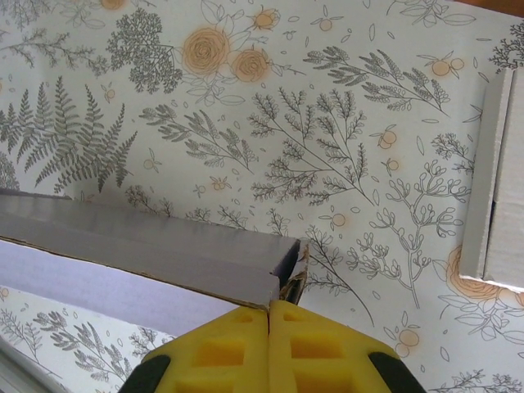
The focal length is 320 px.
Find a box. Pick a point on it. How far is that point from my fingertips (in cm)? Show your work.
Where the fingertips would meet: pixel (268, 318), depth ≈ 9.3 cm
Box: pixel (494, 232), depth ≈ 18.5 cm
Ahead = object depth − fingertip depth = 18.5 − 9.3 = 9.2 cm
Right of the fingertips ≈ 13.4 cm
Down from the fingertips ≈ -1.4 cm
Straight-line distance = √(ahead² + right² + down²) = √(9.2² + 13.4² + (-1.4)²) = 16.3 cm
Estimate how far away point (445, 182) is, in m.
0.22
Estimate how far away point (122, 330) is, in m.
0.26
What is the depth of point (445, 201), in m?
0.22
